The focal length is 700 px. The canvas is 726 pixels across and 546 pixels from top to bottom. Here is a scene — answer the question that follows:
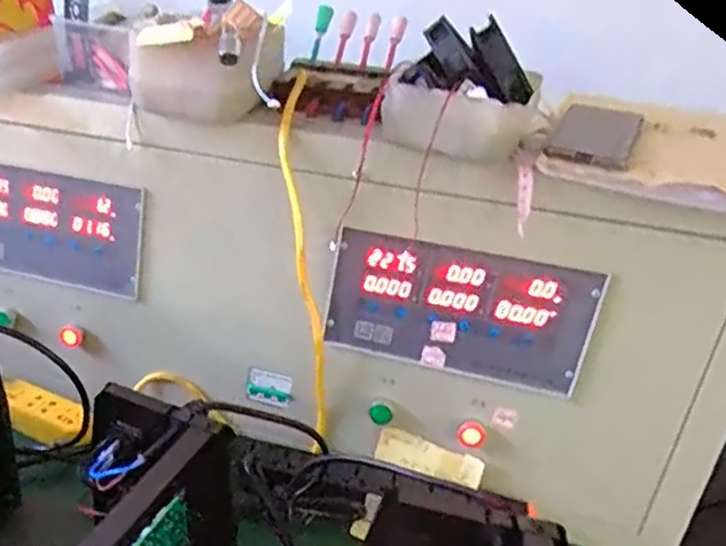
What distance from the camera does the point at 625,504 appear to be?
2.639ft

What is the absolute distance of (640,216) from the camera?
2.377ft

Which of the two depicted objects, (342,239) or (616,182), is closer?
(616,182)

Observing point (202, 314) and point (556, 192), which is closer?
point (556, 192)

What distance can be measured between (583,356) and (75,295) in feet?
1.946

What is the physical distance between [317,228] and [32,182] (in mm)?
371

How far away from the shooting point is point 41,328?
0.850 meters

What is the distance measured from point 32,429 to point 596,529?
0.688 metres

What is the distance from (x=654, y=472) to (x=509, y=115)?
1.338 ft

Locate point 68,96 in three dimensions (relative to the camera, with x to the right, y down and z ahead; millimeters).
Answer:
(-367, -218, 833)

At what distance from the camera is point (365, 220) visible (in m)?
0.765

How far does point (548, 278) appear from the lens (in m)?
0.760

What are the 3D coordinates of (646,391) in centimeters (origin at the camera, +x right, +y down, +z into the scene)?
(28.3, 12.6, 77.5)

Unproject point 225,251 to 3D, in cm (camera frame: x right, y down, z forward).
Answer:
(-17.2, -2.5, 84.3)

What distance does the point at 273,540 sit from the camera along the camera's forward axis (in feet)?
2.350

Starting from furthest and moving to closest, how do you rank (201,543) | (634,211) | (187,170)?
(187,170) → (634,211) → (201,543)

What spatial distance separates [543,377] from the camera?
30.86 inches

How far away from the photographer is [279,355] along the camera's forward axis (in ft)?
2.825

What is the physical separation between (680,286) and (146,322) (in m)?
0.587

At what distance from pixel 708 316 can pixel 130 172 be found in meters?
0.625

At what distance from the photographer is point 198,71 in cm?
71.6

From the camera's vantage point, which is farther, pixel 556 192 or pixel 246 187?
pixel 246 187

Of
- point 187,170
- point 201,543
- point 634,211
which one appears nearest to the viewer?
point 201,543
